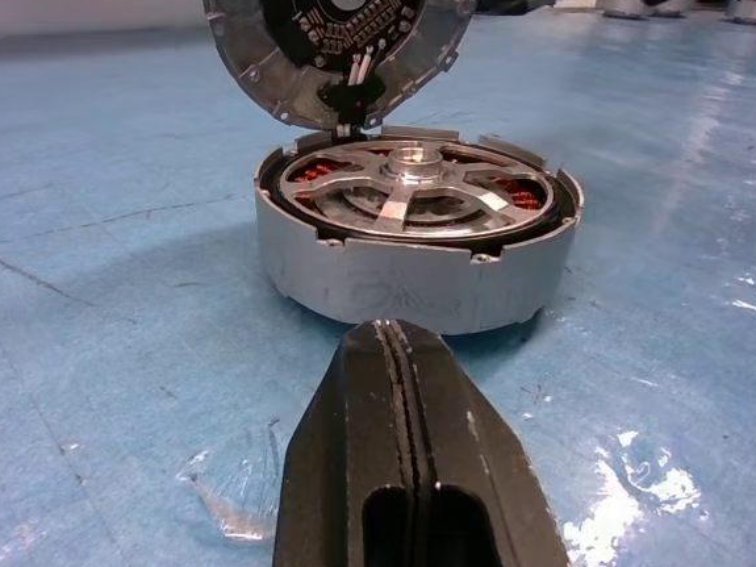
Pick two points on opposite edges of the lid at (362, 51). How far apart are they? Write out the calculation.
Real size ≈ 7.6 cm
Edges: (218, 51), (456, 51)
Apparent size = 456 - 218 = 238 px
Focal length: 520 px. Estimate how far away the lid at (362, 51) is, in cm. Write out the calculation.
Distance from the camera = focal length * real size / apparent size = 520 * 7.6 / 238 = 16.6 cm
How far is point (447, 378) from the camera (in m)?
0.077
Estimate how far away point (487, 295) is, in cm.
12.7
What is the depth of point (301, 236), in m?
0.132
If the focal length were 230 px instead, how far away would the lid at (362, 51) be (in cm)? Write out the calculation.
Distance from the camera = focal length * real size / apparent size = 230 * 7.6 / 238 = 7.3 cm
